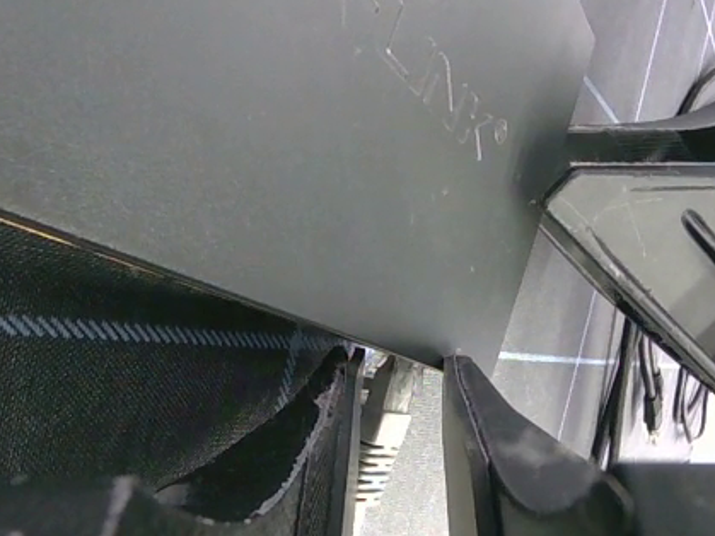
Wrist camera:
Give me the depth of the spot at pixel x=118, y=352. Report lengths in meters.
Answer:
Roughly 0.109 meters.
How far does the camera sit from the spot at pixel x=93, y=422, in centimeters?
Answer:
About 10.8 centimeters from the camera.
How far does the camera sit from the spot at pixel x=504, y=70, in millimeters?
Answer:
Maybe 137 millimeters.
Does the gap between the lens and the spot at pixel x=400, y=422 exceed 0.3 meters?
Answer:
No
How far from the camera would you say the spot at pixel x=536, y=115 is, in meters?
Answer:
The camera is 0.154 meters from the spot at pixel x=536, y=115.
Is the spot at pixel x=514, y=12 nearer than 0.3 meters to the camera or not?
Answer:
Yes
